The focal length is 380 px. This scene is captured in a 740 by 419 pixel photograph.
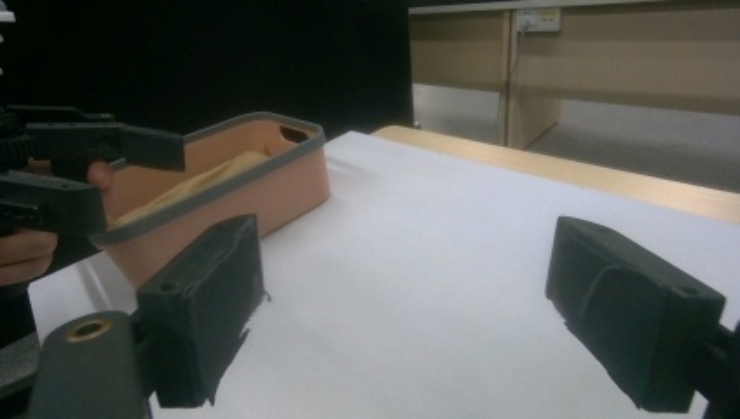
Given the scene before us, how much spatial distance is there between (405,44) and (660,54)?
2.912 feet

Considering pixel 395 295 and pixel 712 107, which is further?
pixel 712 107

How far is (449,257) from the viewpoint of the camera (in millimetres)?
365

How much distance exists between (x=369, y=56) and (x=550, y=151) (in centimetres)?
113.1

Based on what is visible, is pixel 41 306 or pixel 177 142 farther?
pixel 41 306

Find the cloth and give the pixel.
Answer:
(196,185)

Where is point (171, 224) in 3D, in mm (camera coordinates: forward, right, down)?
(353, -184, 14)

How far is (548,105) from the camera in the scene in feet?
6.727

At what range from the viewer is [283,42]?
1139 millimetres

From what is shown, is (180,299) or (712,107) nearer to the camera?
(180,299)

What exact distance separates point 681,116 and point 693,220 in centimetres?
225.4

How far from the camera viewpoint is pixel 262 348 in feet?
1.004

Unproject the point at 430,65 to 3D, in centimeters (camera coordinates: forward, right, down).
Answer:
(196.4, 31.5, -74.7)

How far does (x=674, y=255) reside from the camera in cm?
32.5

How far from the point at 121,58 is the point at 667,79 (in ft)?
5.573

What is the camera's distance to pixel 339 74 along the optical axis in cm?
131.1

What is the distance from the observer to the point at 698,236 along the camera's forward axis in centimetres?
34.1

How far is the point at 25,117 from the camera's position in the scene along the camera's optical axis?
0.223 meters
